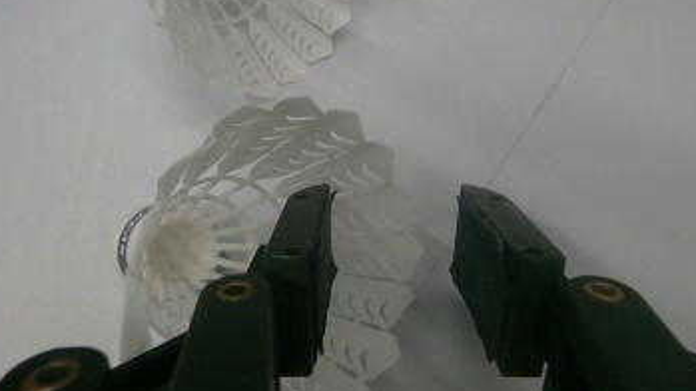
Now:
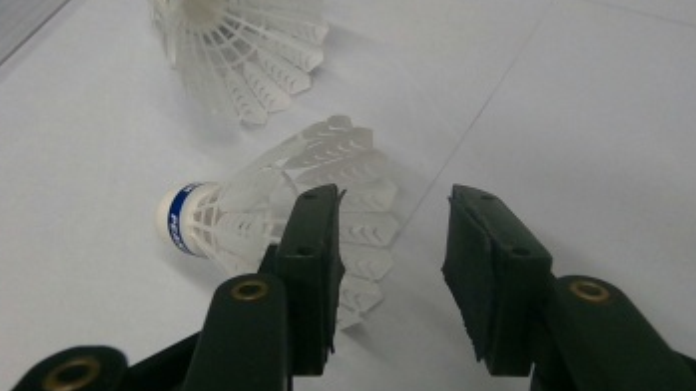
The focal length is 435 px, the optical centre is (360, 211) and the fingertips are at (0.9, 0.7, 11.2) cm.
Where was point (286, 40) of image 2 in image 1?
out of view
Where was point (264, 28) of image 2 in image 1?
out of view
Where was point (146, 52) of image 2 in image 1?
[128, 0]
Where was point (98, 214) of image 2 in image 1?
[70, 202]
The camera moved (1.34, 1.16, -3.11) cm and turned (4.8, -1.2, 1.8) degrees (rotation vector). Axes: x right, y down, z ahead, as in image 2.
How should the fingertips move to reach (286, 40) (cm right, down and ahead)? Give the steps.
In image 1: out of view, so can't triangulate
Estimated depth ≈ 19.2 cm
Right of the camera = (x - centre x) · depth / focal length = (286 - 360) · 19.2 / 435 = -3.3 cm
Down from the camera = (y - centre y) · depth / focal length = (40 - 211) · 19.2 / 435 = -7.5 cm
Offset = (right, down, depth) - fingertips = (-3.3, -7.5, 19.2) - (0.9, 0.7, 11.2) = (-4.2, -8.2, 8.0) cm
Between the fingers? no
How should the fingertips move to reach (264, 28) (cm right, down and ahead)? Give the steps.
In image 1: out of view, so can't triangulate
Estimated depth ≈ 19.7 cm
Right of the camera = (x - centre x) · depth / focal length = (264 - 360) · 19.7 / 435 = -4.3 cm
Down from the camera = (y - centre y) · depth / focal length = (28 - 211) · 19.7 / 435 = -8.3 cm
Offset = (right, down, depth) - fingertips = (-4.3, -8.3, 19.7) - (0.9, 0.7, 11.2) = (-5.2, -9.0, 8.5) cm
Between the fingers? no
